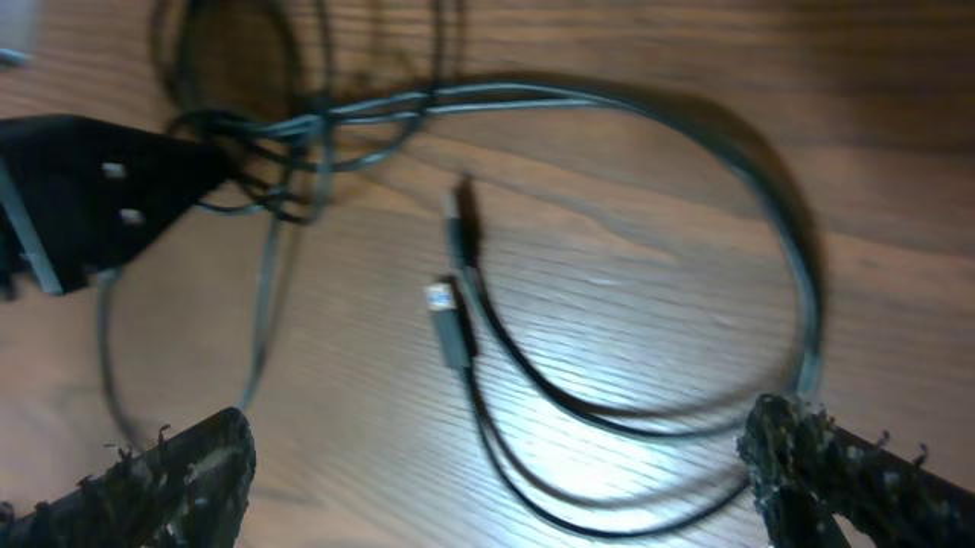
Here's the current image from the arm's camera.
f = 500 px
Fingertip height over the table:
11.6 cm
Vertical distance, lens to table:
19.5 cm
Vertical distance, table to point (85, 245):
9.0 cm
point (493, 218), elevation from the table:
0.0 cm
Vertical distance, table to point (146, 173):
5.9 cm
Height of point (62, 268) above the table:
10.0 cm
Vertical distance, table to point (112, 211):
7.7 cm
